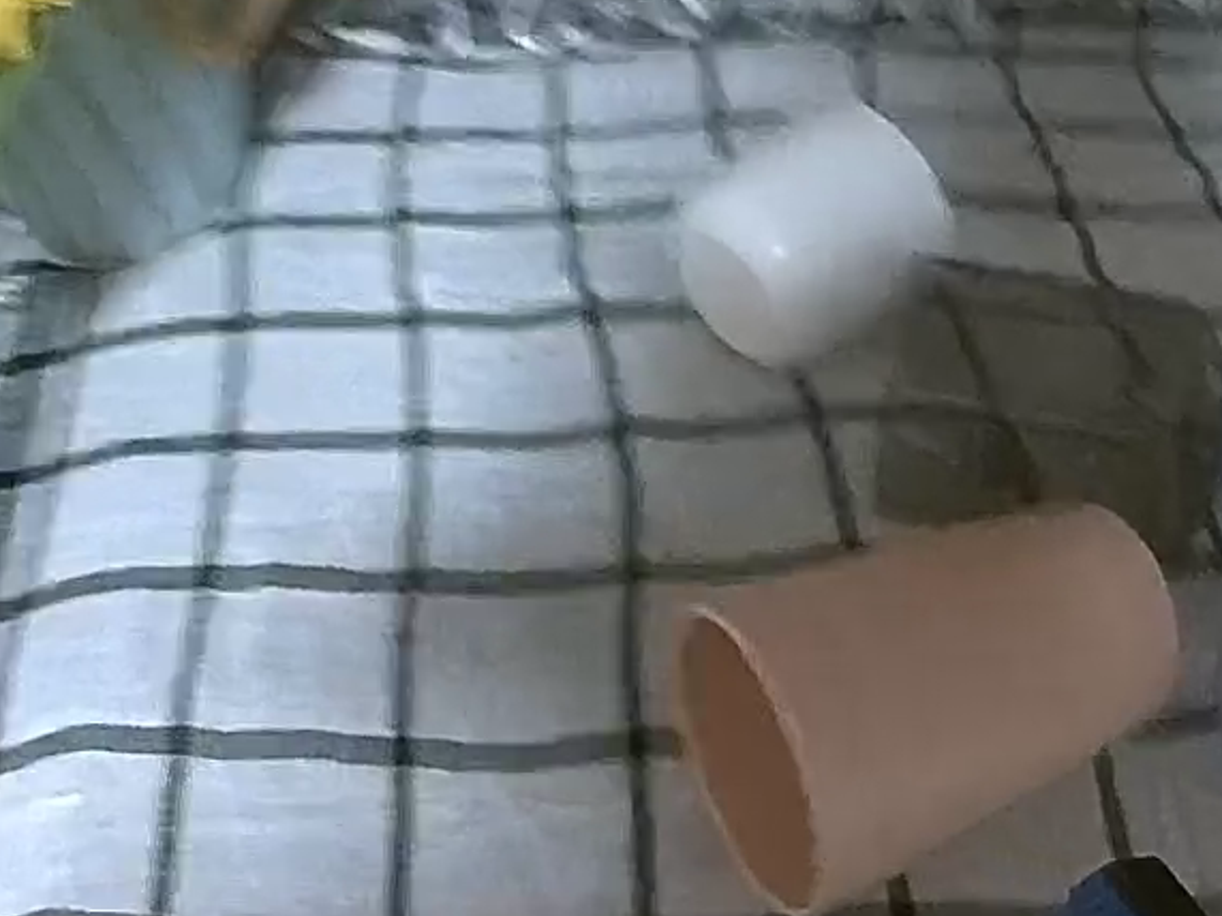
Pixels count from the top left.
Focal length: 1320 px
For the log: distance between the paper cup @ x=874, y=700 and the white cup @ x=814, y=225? 6in
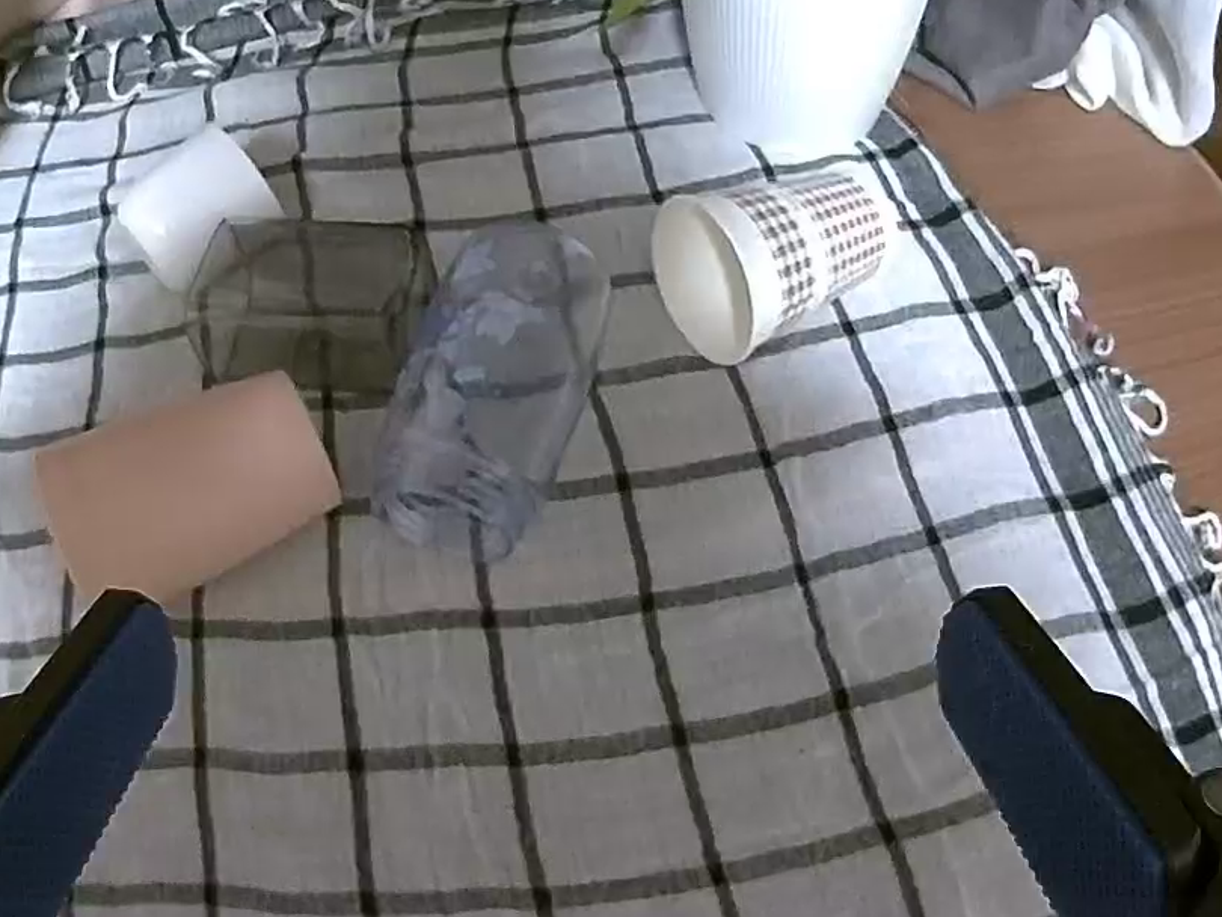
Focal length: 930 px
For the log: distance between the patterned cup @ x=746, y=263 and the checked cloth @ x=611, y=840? 9in
